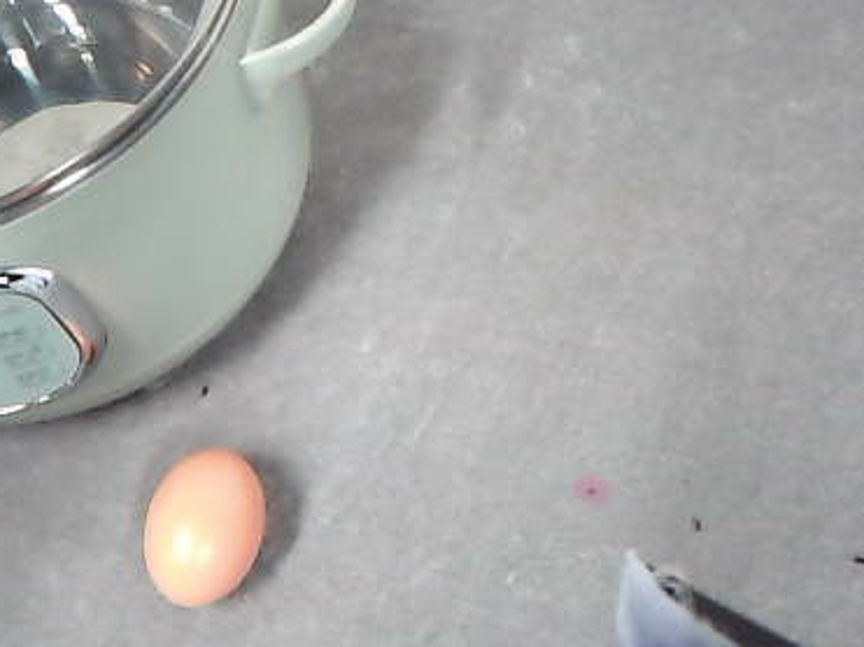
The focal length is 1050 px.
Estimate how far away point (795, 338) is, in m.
0.396
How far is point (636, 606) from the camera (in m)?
0.135
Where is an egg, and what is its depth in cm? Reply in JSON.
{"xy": [208, 529], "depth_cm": 36.7}
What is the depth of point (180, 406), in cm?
43.3
